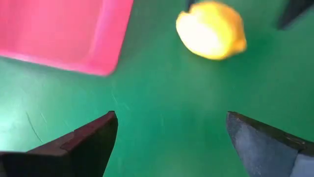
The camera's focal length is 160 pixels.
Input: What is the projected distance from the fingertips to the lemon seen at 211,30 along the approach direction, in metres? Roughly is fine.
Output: approximately 0.05m
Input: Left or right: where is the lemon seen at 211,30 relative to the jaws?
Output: right
